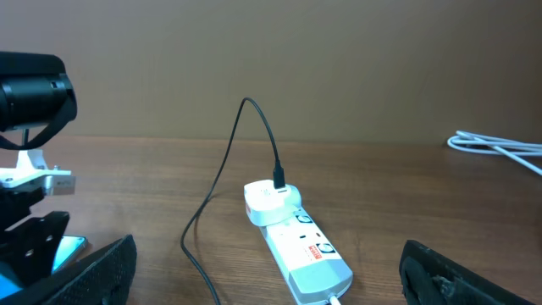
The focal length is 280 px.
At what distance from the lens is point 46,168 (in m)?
0.31

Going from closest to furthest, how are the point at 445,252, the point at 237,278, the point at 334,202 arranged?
the point at 237,278 < the point at 445,252 < the point at 334,202

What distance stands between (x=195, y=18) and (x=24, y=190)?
434 millimetres

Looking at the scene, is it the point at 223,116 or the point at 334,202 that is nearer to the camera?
the point at 334,202

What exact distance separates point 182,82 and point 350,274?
518 millimetres

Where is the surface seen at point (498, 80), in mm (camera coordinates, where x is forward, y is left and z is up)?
(543, -459, 141)

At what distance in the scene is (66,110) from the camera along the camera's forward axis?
267mm

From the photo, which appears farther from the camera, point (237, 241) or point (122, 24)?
point (122, 24)

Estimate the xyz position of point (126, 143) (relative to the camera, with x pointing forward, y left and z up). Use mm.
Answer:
(653, 338, 19)

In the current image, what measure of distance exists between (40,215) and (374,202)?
1.679 feet

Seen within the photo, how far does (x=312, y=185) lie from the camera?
47.2 cm

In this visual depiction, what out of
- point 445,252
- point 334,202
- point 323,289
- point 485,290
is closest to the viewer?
point 485,290

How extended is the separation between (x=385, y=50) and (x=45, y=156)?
757mm

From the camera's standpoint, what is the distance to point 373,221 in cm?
38.6

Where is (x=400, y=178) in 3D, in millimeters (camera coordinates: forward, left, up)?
(486, -236, -48)

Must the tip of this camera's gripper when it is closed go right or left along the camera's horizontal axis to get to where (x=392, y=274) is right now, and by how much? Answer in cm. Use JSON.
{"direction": "right", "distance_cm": 13.9}

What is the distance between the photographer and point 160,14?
0.56 meters

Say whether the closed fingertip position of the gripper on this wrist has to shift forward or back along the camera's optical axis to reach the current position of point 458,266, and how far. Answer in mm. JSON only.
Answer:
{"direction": "back", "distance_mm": 23}

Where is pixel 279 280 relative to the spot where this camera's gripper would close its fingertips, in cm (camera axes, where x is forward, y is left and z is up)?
(20.6, -1.3, -10.7)

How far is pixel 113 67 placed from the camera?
621mm

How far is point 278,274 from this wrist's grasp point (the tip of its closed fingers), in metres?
0.24

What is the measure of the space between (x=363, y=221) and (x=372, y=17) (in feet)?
1.26

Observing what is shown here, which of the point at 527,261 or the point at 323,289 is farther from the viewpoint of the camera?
the point at 527,261

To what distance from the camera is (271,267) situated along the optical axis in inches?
12.53

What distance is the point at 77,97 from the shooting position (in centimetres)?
66.4

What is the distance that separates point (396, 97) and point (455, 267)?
0.57 meters

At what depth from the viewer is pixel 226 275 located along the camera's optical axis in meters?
0.31
